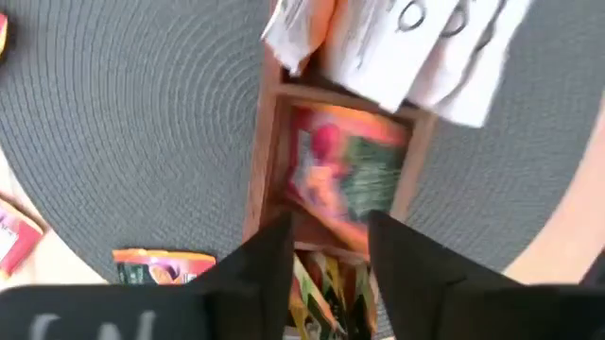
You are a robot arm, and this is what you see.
Q: Tell me whether the jaws would still fall short of the orange-green sachet at (345, 175) once pushed 11 centimeters along their axis. Answer yes or no.
A: No
Q: Is the gripper lined up with the orange-green sachet at (345, 175) to within 2.5 centimeters? Answer yes or no.
A: Yes
